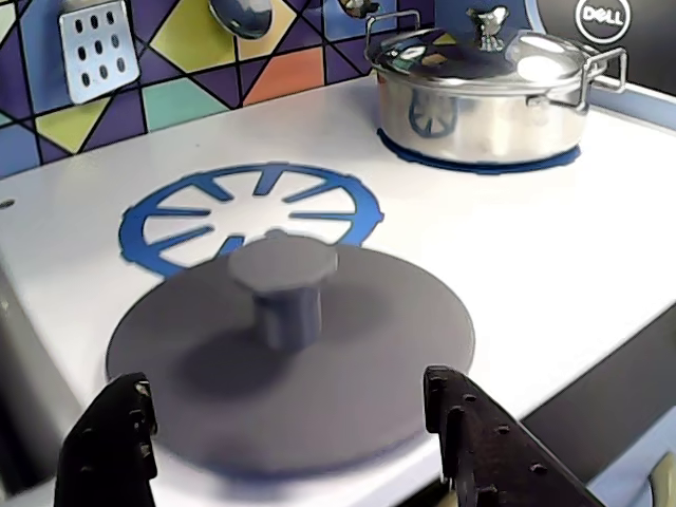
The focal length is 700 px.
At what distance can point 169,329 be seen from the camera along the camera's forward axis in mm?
185

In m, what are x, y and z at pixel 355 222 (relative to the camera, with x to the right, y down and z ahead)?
(-0.002, -0.010, 0.249)

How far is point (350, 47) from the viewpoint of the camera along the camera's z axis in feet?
1.355

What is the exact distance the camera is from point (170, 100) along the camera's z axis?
0.352 meters

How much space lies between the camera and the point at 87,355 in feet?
0.599

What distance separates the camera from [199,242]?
239 mm

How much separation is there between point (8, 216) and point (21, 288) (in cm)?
6.7

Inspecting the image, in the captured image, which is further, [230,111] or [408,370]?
[230,111]

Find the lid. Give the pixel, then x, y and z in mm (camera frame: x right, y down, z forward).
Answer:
(290, 358), at (-18, 27, 171)

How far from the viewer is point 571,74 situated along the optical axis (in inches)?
10.75

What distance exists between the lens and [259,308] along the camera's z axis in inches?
6.58

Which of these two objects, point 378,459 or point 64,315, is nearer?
point 378,459

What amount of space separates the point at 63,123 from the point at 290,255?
203 mm

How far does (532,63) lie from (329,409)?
186mm

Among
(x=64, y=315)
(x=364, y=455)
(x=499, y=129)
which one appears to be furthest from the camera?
(x=499, y=129)

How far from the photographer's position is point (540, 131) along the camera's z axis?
27.8 cm

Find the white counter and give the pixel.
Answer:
(592,242)

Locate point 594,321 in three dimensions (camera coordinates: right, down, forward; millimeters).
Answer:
(64, 20, 189)

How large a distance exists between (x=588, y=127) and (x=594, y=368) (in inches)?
7.77
